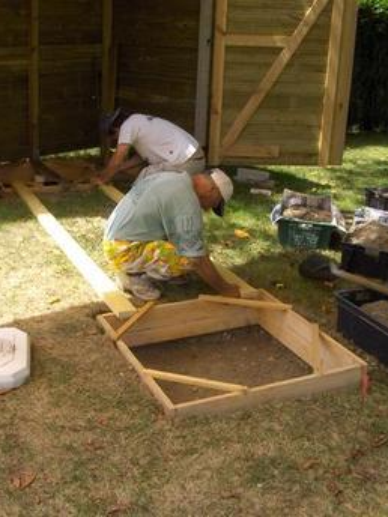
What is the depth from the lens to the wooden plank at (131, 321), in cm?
495.7
